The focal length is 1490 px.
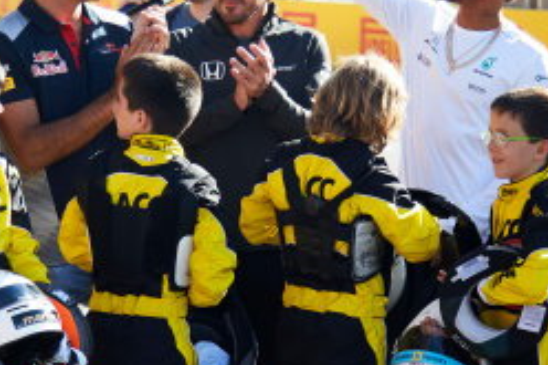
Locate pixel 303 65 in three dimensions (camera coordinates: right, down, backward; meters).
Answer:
(0.10, -0.40, -5.17)

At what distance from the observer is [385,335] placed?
4767mm

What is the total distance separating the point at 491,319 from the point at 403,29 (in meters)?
1.22

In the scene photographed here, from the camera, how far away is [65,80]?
493 centimetres

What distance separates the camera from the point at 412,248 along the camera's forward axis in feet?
14.9

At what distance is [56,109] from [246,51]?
672 mm

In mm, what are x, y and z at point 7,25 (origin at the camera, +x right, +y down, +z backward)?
(-884, -522, -4907)

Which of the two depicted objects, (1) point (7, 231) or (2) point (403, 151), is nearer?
(1) point (7, 231)

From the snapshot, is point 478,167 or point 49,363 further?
point 478,167

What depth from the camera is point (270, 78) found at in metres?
4.81

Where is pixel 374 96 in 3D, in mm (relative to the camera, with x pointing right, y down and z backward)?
(307, -264, -4600)

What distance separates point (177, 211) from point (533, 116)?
1.13 m

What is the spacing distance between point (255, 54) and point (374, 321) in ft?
3.06

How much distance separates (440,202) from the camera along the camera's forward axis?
188 inches

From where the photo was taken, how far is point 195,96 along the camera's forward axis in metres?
4.55

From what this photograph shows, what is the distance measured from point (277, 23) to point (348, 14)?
69.4 feet

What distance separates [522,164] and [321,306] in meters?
0.75

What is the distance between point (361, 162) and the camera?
459 cm

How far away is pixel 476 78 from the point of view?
5.02m

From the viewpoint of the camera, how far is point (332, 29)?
27.1 metres
